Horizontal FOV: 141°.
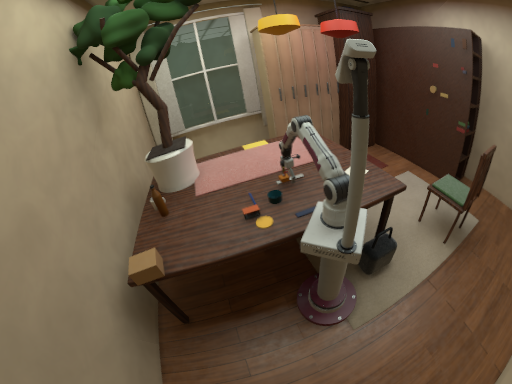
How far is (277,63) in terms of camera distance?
8.593 ft

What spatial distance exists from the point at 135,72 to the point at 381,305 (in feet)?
9.170

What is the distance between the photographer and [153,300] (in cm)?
154.8

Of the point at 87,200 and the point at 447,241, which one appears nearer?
the point at 87,200

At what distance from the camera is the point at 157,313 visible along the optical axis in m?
1.505

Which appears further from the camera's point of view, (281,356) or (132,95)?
(132,95)

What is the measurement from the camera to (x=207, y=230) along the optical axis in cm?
125.7

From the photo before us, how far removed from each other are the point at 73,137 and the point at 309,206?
169.0cm

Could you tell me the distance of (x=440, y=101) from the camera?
190.0cm

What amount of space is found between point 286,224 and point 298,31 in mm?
2897

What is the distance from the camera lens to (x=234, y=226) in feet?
4.101

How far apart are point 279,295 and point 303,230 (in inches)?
30.45

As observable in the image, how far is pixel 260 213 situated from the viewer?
1.312 meters

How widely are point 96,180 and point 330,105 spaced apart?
343.8 cm

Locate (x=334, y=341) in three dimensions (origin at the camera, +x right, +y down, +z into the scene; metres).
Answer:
(0.557, 1.061, 1.137)

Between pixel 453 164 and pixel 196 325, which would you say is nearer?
pixel 196 325

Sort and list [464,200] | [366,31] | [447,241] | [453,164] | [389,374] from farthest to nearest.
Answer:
1. [366,31]
2. [453,164]
3. [447,241]
4. [464,200]
5. [389,374]

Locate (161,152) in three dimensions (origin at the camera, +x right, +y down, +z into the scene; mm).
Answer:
(-803, -336, 1623)

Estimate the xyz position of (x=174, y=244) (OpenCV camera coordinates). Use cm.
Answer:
(-50.4, 32.4, 119.1)

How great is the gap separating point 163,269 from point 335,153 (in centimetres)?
170.3

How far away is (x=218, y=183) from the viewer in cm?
169.9

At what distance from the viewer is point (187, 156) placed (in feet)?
5.569

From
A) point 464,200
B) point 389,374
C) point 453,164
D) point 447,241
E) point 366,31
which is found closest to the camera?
point 389,374
